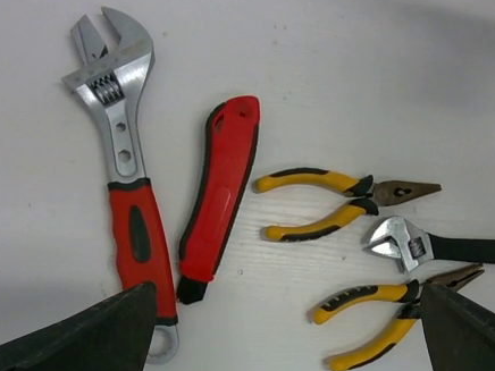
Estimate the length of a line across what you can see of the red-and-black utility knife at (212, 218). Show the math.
True size ≈ 15.3 cm
Edge pixels: (195, 301), (239, 97)
Apparent size = √((239 − 195)² + (301 − 97)²) = 209 px
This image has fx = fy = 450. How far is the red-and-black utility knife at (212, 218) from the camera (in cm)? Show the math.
Depth = focal length × true size ÷ apparent size = 450 × 15.3 ÷ 209 = 32.9 cm
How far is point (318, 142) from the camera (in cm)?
36.1
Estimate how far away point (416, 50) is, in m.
0.389
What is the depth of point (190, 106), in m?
0.334
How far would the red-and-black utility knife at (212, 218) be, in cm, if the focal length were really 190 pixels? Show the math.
Depth = focal length × true size ÷ apparent size = 190 × 15.3 ÷ 209 = 13.9 cm
